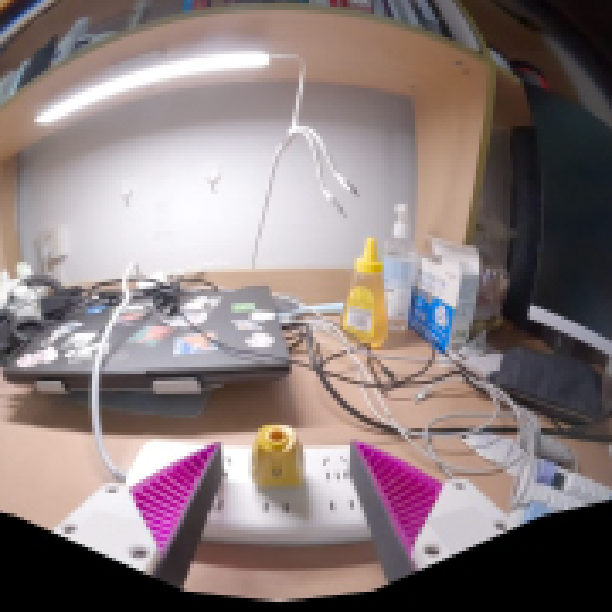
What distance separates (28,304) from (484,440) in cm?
74.2

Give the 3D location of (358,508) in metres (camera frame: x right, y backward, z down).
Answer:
(0.036, -0.152, 0.124)

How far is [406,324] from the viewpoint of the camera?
0.486 meters

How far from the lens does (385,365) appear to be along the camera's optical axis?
0.373m

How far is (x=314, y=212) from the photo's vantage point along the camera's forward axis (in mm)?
664

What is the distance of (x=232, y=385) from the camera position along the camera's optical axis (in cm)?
32.3

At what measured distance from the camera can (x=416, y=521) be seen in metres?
0.074

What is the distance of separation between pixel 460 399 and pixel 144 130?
30.96 inches

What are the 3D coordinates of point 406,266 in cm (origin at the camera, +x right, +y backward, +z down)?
(15.6, -44.4, -6.3)

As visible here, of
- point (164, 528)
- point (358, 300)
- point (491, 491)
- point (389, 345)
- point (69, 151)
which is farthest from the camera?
point (69, 151)

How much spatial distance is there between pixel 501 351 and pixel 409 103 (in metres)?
0.624

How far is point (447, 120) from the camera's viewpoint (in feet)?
1.215

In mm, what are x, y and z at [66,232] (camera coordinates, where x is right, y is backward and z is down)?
(-604, -559, -208)

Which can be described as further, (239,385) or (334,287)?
(334,287)

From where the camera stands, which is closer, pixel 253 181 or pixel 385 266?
pixel 385 266

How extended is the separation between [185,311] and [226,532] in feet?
0.971

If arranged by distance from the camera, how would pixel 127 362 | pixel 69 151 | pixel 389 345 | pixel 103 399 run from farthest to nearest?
pixel 69 151 → pixel 389 345 → pixel 103 399 → pixel 127 362

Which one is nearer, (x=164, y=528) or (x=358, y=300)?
(x=164, y=528)

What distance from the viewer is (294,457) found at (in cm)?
15.3

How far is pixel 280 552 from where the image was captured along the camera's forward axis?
0.465 ft

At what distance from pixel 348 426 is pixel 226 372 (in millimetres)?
126

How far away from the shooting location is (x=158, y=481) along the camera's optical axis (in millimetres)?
97

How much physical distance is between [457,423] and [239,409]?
229 millimetres
